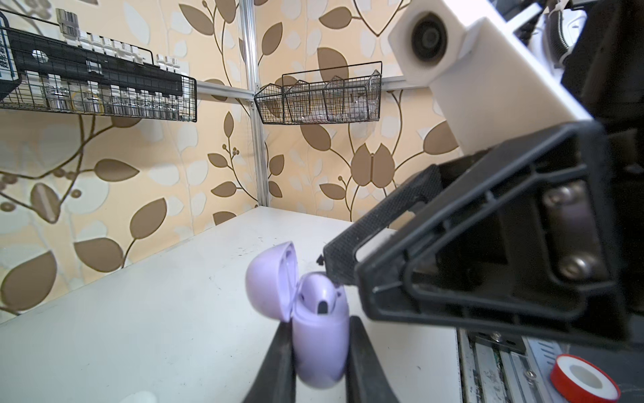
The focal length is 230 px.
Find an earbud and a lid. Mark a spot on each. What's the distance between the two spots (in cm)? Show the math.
Earbud: at (318, 296), depth ≈ 8.1 cm
Lid: at (271, 273), depth ≈ 8.2 cm
Difference in the image plane ≈ 1.9 cm
Depth difference = 8.2 − 8.1 = 0.1 cm
Distance = √(difference in the image plane² + depth difference²) = √(1.9² + 0.1²) = 1.9 cm
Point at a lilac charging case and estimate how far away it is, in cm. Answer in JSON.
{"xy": [285, 298], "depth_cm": 8.1}
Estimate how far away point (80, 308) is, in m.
0.42
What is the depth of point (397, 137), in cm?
69.4
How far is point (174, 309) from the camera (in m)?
0.41
